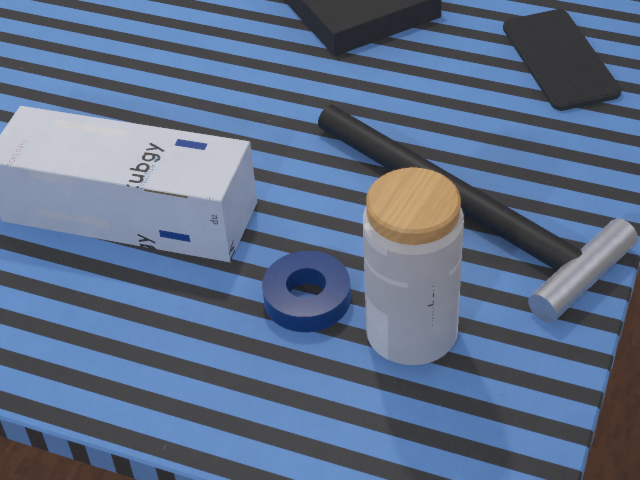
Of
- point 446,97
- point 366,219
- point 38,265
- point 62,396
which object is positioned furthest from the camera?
point 446,97

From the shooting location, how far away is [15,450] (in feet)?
6.37

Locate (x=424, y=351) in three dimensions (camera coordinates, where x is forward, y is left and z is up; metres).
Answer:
(0.907, -0.078, -0.083)

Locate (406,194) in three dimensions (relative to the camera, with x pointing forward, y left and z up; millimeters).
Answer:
(842, -60, 32)

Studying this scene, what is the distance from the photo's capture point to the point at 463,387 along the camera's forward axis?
90.8 centimetres

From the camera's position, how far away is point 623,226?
3.211 feet

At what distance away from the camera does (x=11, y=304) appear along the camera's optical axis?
987 millimetres

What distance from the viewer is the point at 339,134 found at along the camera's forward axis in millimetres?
1089

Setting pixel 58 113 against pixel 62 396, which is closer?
pixel 62 396

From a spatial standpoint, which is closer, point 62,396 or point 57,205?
point 62,396

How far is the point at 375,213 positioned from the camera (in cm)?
83.0

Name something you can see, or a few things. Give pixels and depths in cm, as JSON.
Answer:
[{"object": "phone", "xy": [561, 60], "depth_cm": 115.8}]

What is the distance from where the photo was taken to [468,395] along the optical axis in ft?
2.96

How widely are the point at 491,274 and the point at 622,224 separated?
113 mm

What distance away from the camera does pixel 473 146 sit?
109.3 centimetres

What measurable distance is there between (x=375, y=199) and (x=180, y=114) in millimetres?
359

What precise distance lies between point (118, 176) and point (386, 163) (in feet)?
0.77

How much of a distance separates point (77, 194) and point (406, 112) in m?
0.32
